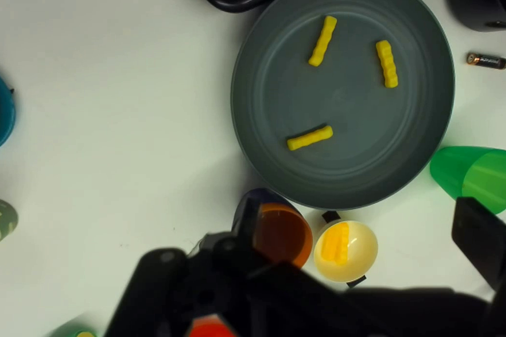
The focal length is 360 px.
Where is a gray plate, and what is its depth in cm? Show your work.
Pixel: (349, 99)
Edges: (230, 99), (454, 99)
Size in the image = 454 − 230 = 224 px
True size ≈ 25.1 cm
Depth = focal length × true size ÷ size in the image = 360 × 25.1 ÷ 224 = 40.3 cm
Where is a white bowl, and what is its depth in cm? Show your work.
Pixel: (363, 247)
Edges: (335, 281), (353, 221)
Size in the image = √((353 − 335)² + (281 − 221)²) = 63 px
True size ≈ 7.9 cm
Depth = focal length × true size ÷ size in the image = 360 × 7.9 ÷ 63 = 45.1 cm
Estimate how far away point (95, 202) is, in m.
0.39
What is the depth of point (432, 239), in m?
0.49
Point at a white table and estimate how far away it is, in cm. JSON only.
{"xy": [135, 157], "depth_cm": 38.4}
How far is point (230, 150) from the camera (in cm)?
40.3
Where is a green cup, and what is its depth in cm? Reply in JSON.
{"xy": [491, 179], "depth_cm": 42.9}
